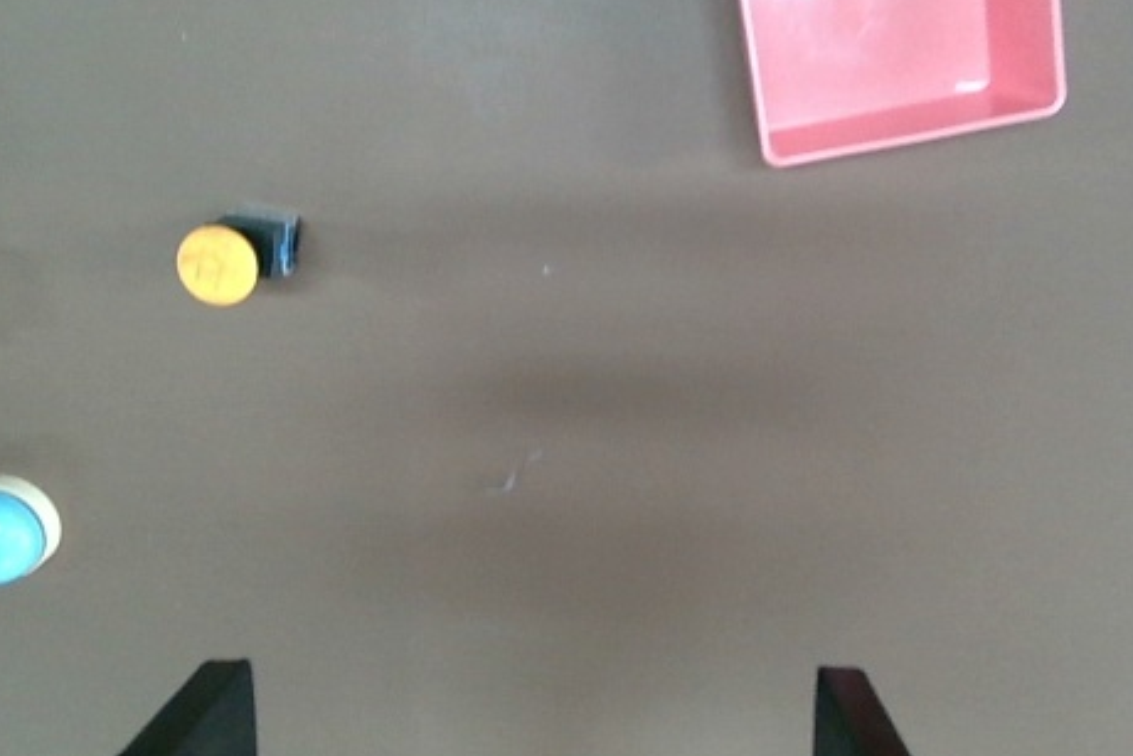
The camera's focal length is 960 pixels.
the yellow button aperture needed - 38 mm
